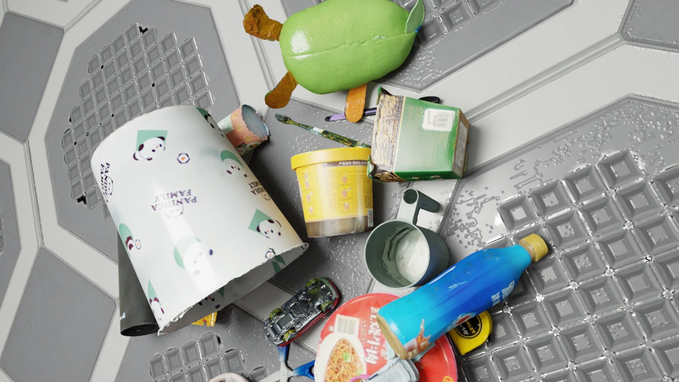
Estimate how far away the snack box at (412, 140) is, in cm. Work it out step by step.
Endpoints: (372, 133), (468, 133)
Real span ≈ 12.5 cm
Apparent span = 468 - 372 = 96 px
Focal length ≈ 490 px
Depth = focal length × real span / apparent span = 490 × 12.5 / 96 = 63.8 cm
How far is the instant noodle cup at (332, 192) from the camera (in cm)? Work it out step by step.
Endpoints: (332, 148), (332, 236)
Real span ≈ 12.4 cm
Apparent span = 236 - 148 = 88 px
Depth = focal length × real span / apparent span = 490 × 12.4 / 88 = 69.0 cm
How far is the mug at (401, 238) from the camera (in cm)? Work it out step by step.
Endpoints: (408, 188), (408, 288)
Real span ≈ 12.8 cm
Apparent span = 288 - 188 = 100 px
Depth = focal length × real span / apparent span = 490 × 12.8 / 100 = 62.7 cm
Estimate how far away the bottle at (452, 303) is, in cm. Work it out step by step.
Endpoints: (386, 340), (545, 242)
Real span ≈ 21.9 cm
Apparent span = √((545 - 386)² + (340 - 242)²) = 187 px
Depth = focal length × real span / apparent span = 490 × 21.9 / 187 = 57.4 cm
